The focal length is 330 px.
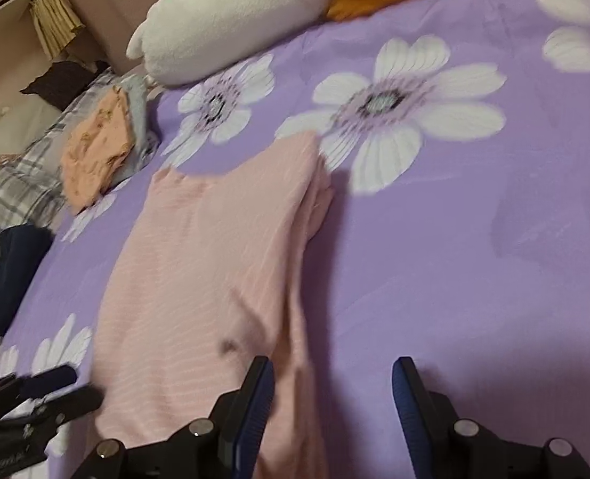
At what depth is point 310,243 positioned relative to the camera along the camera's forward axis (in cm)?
21.3

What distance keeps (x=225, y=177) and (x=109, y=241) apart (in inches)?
10.40

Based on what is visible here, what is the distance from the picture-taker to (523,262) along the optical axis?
0.13m

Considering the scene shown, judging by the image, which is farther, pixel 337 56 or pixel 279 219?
pixel 337 56

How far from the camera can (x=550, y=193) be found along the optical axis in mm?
149

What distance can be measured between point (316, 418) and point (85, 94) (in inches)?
58.84

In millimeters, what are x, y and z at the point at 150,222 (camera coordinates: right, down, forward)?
(-124, -17, 261)

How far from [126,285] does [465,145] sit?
0.27 meters

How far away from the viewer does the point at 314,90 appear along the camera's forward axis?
38.3cm

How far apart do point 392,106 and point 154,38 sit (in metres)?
0.44

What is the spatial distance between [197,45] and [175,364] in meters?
0.48

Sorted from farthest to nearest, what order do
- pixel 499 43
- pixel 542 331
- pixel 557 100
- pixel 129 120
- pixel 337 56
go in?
pixel 129 120 > pixel 337 56 > pixel 499 43 > pixel 557 100 > pixel 542 331

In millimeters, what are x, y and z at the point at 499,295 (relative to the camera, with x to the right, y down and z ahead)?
(95, 24, 131)

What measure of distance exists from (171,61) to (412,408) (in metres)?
0.60

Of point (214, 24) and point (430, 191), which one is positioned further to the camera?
point (214, 24)

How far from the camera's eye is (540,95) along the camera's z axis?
20.8cm

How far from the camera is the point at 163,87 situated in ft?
2.07

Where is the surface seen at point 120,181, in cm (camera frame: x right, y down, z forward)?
(-35.2, -12.4, 58.8)

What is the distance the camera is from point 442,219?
176 mm

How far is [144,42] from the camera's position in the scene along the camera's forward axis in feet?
1.55

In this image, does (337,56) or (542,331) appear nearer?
(542,331)

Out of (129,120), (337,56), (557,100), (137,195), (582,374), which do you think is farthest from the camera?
(129,120)

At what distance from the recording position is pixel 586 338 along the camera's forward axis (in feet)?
0.31
